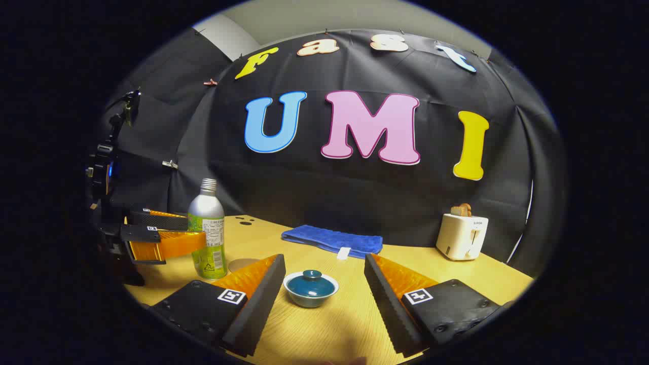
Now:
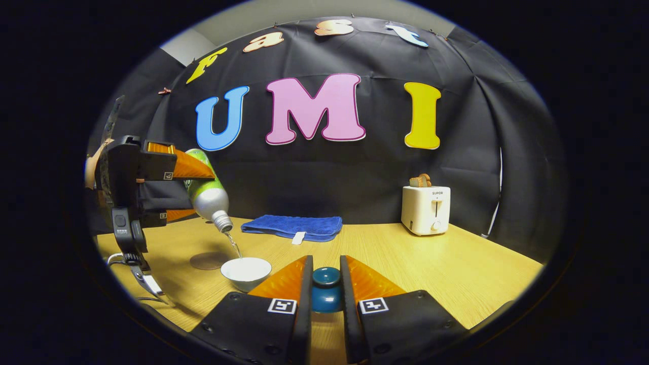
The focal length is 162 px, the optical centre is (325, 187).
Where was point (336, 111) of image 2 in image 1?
[395, 133]
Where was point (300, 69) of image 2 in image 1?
[360, 83]
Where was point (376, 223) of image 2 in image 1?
[412, 246]
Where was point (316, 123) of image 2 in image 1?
[374, 142]
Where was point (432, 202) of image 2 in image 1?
[471, 231]
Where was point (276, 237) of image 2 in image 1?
[319, 249]
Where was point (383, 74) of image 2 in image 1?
[439, 100]
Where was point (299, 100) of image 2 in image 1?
[359, 116]
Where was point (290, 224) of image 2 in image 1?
[333, 238]
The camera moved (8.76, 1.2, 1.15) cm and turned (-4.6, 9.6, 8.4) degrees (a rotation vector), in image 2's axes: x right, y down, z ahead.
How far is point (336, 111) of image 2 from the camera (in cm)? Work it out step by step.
In image 1: (395, 133)
Lens distortion: too large to triangulate
Depth by eye ≈ 52.4 cm
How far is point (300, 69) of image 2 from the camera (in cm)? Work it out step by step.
In image 1: (360, 83)
Lens distortion: too large to triangulate
Depth by eye ≈ 50.3 cm
